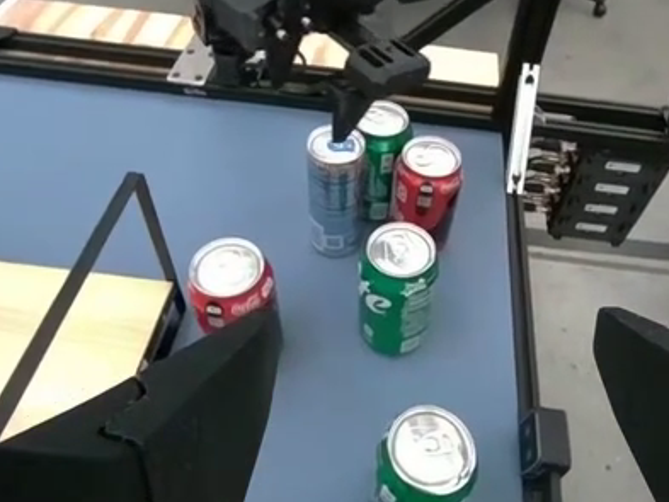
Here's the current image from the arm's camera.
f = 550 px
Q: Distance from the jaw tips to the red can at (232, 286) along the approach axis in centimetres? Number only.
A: 27.0
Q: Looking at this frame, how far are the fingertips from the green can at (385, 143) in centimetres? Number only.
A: 43.1
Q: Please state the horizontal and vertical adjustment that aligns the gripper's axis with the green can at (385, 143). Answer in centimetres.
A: 1.1 left / 4.1 down
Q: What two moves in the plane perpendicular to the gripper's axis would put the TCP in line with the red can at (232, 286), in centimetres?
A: 12.3 left / 11.7 down
